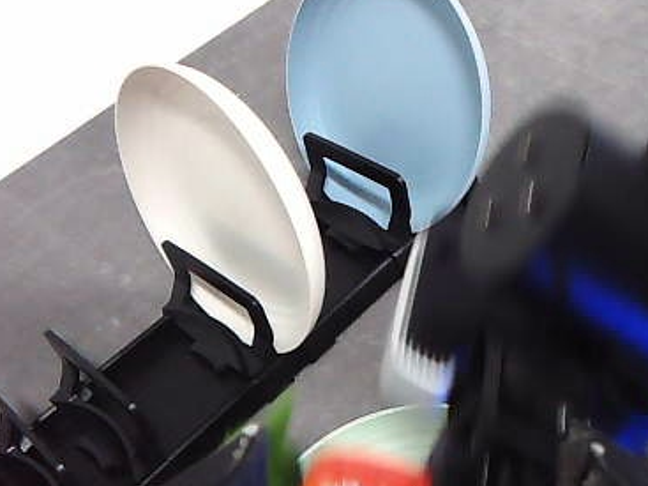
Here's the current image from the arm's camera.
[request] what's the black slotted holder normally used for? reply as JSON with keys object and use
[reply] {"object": "dish rack", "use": "holding dishes upright for drying or storage"}
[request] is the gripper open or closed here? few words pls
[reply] can't tell, too blurry
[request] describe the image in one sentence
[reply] A cream plate and a light blue plate stand upright in a black rack on a grey surface, with blurry dark robot hardware at the right and a pale green rounded item near the bottom.
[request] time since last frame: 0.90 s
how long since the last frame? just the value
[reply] 0.90 s
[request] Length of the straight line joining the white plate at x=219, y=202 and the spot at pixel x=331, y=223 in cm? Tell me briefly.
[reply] Just about 11.3cm.
